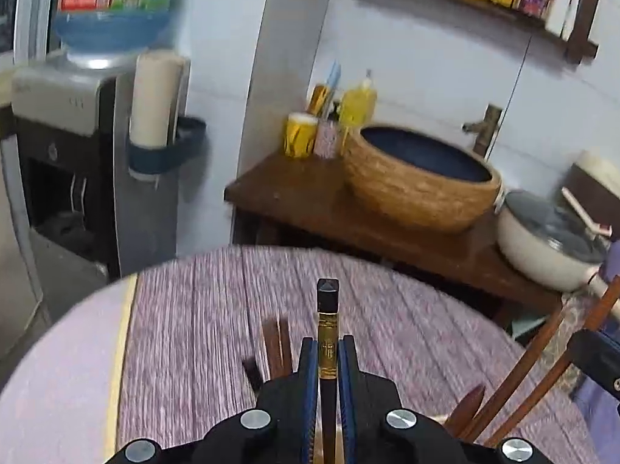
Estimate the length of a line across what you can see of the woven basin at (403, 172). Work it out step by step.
Real span ≈ 33.4 cm
Opposite edges: (346, 152), (489, 209)
Apparent span = √((489 - 346)² + (209 - 152)²) = 154 px
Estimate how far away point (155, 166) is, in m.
0.631
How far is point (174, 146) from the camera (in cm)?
63.7
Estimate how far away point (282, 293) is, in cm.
54.1
